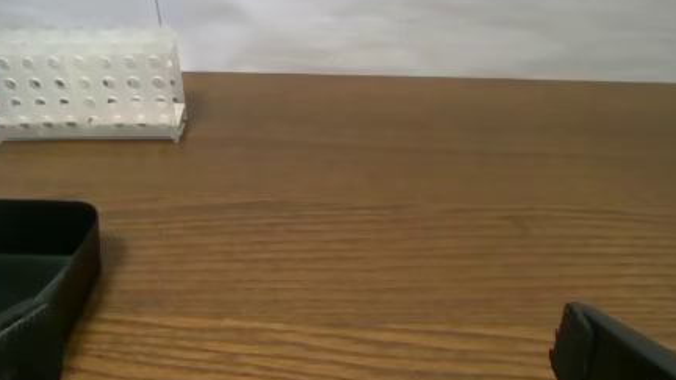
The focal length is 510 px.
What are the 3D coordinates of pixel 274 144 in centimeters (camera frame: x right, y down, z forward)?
(-6.1, -4.4, 48.8)

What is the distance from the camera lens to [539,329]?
1.062 feet

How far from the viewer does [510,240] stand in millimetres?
390

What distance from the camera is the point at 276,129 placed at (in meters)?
0.514

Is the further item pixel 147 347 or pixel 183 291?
pixel 183 291

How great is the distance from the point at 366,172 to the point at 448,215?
0.084 m

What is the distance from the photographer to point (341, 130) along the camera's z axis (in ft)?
1.692

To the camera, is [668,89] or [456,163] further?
[668,89]

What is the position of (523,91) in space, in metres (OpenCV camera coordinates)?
(0.214, -0.115, 0.606)

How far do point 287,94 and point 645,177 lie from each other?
14.19 inches

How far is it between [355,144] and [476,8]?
23.4cm

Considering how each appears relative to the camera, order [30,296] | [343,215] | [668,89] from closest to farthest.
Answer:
[30,296] < [343,215] < [668,89]

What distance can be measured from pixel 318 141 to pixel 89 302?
0.254 meters

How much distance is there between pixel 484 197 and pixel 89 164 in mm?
346

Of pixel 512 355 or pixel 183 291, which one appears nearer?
pixel 512 355

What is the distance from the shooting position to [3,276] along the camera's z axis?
333 millimetres

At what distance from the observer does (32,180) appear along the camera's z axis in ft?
1.395

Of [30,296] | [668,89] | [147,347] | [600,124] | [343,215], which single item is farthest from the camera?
[668,89]

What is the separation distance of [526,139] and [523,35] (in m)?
0.164

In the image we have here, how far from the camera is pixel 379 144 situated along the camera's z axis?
1.625ft

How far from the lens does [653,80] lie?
0.641 m

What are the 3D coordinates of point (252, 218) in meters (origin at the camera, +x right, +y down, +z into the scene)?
(-0.067, 0.022, 0.399)

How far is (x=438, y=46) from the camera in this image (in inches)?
24.12
